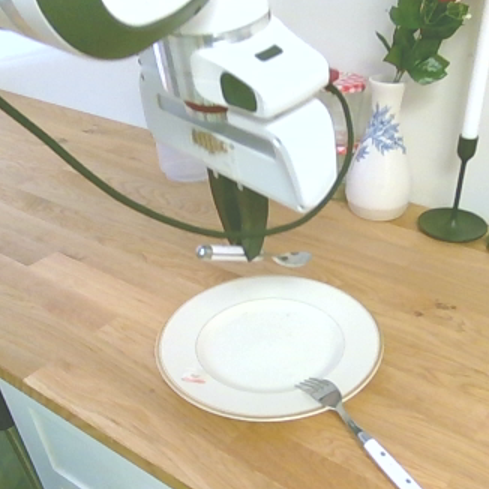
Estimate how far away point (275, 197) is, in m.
0.457
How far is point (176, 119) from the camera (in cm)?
49.6
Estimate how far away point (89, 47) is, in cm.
32.3
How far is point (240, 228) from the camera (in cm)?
53.6
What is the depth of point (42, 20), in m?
0.318
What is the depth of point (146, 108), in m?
0.521
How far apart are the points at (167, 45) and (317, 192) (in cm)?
14.3
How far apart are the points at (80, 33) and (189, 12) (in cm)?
6.5
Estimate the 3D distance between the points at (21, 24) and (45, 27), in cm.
3.0
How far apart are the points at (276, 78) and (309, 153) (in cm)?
5.5
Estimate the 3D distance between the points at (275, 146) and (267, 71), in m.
0.049
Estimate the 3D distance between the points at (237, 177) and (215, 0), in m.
0.136
